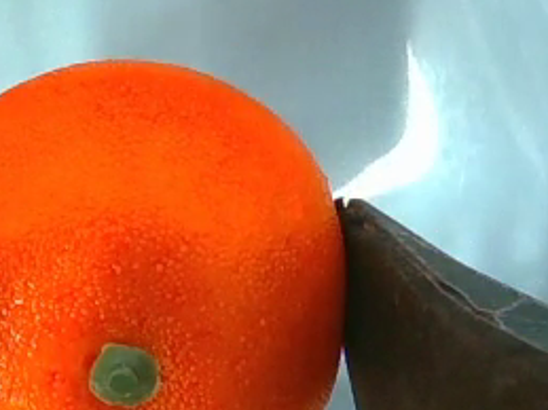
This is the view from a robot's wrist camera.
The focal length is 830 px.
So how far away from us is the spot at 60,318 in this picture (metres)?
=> 0.109 metres.
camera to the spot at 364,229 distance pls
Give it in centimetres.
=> 13.5 centimetres.
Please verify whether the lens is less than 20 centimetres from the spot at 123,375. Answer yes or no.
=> Yes.
